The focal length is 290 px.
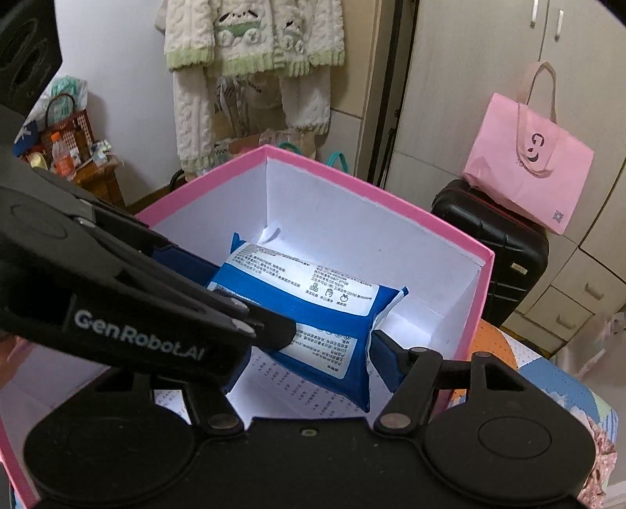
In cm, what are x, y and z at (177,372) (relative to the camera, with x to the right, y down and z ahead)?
(-3.3, 2.5, 6.6)

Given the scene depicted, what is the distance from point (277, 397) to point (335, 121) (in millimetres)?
1068

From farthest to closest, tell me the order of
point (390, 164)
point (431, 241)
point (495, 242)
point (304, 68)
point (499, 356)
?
point (390, 164), point (304, 68), point (495, 242), point (499, 356), point (431, 241)

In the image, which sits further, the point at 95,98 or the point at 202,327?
the point at 95,98

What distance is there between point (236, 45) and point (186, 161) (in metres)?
0.377

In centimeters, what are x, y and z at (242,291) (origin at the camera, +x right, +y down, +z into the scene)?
(-3.7, 1.0, 16.1)

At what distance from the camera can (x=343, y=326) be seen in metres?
0.152

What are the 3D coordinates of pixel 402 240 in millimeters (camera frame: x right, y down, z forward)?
(71, -24, 210)

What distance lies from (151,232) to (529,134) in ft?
2.577

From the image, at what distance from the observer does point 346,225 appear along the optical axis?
23.7 cm

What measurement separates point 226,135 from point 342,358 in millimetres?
1288

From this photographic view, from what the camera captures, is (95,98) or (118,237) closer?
(118,237)

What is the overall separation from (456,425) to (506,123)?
769mm

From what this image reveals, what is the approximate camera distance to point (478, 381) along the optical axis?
2.72 inches

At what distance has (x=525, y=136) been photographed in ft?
1.656

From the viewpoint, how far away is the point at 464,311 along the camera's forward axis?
171 millimetres

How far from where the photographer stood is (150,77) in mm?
924

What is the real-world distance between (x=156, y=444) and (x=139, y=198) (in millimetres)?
1518

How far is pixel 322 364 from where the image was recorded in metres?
0.141

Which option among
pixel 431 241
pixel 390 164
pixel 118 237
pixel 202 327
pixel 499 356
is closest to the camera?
pixel 202 327

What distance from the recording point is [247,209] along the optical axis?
0.263m

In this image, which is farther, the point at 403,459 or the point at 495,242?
the point at 495,242

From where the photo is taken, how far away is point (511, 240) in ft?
1.905
